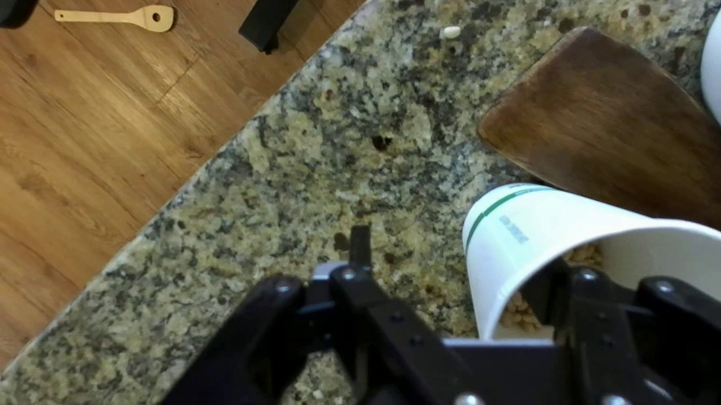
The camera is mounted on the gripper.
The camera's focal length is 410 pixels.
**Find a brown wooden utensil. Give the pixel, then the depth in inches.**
[597, 130], 8.2 inches

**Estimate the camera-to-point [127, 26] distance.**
Maybe 41.1 inches.

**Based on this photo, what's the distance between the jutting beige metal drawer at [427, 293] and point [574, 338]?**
I can't tell, because I don't see any jutting beige metal drawer.

